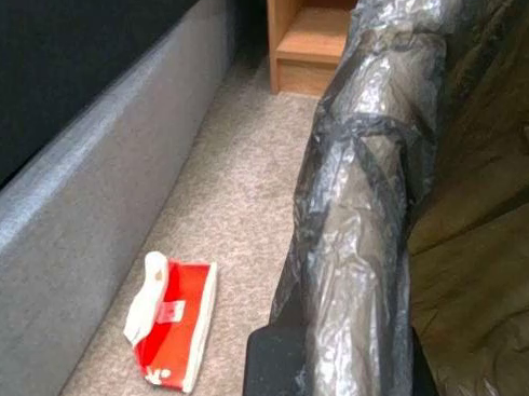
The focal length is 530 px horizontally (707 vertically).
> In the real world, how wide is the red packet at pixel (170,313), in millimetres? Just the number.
97
